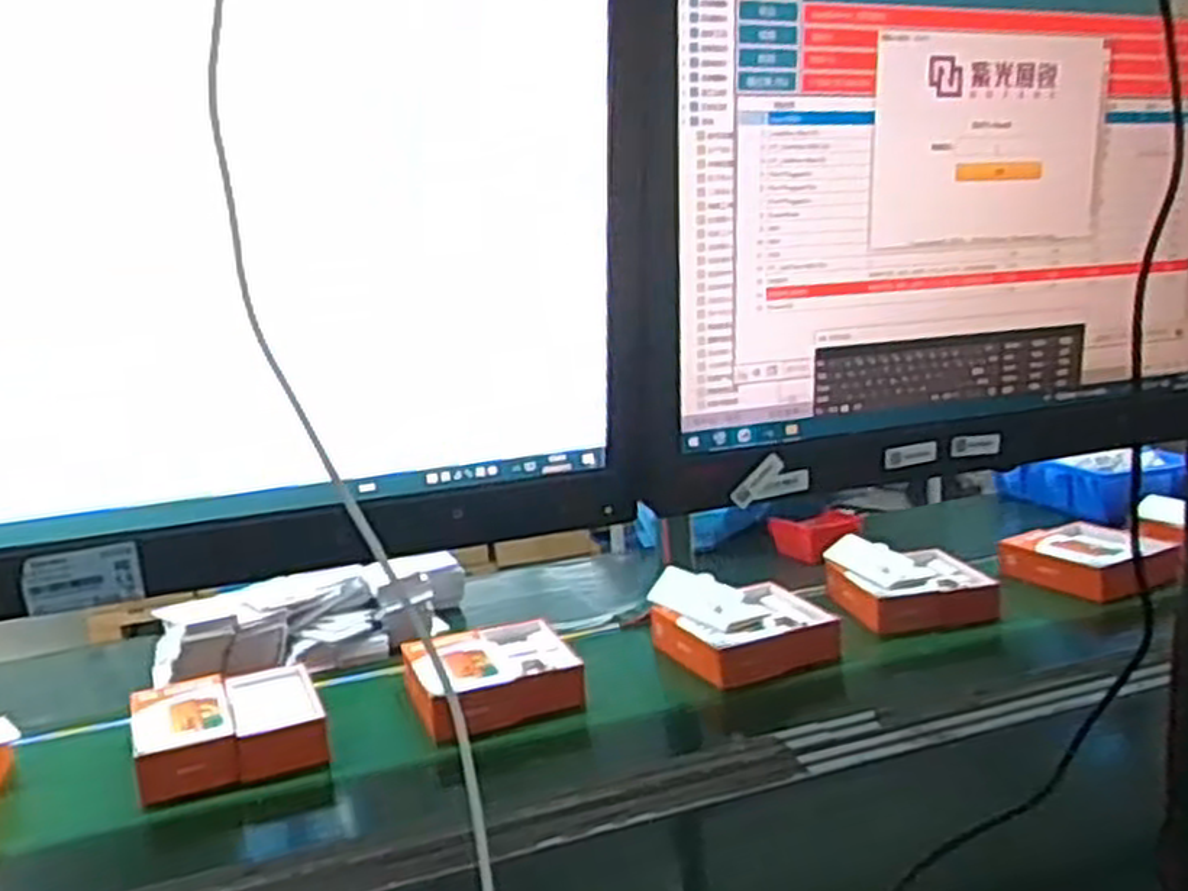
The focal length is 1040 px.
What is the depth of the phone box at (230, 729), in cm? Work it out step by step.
Edges: (131, 753), (325, 713)
Actual span: about 22.9 cm
Span in pixels = sqrt((325 - 131)^2 + (753 - 713)^2) = 198 px
Distance from the camera = focal length * actual span / span in pixels = 1040 * 22.9 / 198 = 120.3 cm
